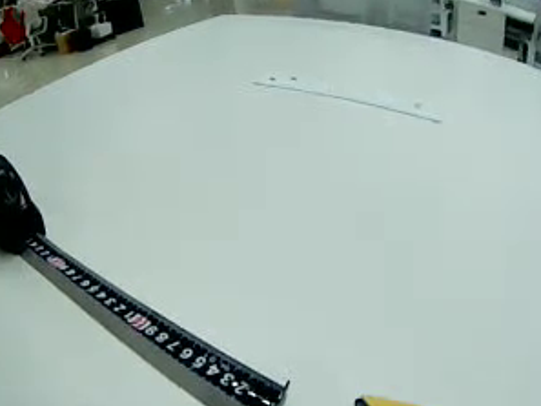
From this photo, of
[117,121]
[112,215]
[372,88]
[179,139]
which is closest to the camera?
[112,215]

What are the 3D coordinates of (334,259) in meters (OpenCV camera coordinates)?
(0.049, 0.041, 0.288)

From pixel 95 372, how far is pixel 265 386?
0.105 meters

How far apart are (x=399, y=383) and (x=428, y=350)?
0.106 ft

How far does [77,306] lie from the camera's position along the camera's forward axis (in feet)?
0.796

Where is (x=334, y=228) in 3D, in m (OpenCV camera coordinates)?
(0.053, 0.020, 0.316)

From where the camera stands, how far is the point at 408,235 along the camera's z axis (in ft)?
1.012

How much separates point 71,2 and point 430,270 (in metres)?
4.958

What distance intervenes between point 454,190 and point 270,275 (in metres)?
0.220

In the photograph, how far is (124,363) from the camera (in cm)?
21.0

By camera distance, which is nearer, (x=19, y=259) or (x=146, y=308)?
(x=146, y=308)

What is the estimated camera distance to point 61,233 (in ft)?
1.007

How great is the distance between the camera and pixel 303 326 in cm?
23.9

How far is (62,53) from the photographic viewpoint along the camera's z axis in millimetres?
3818

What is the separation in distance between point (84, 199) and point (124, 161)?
7.6 centimetres

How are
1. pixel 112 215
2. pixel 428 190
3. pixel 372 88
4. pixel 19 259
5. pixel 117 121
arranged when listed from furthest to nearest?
pixel 372 88 > pixel 117 121 > pixel 428 190 > pixel 112 215 > pixel 19 259

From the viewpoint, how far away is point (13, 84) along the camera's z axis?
10.137ft

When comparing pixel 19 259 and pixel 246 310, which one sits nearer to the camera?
pixel 246 310

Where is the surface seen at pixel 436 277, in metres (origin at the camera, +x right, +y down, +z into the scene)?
(0.130, 0.053, 0.272)

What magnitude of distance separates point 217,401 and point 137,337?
64 millimetres

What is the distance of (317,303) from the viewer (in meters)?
0.255

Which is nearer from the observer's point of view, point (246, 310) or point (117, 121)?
point (246, 310)

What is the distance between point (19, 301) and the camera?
0.241 meters
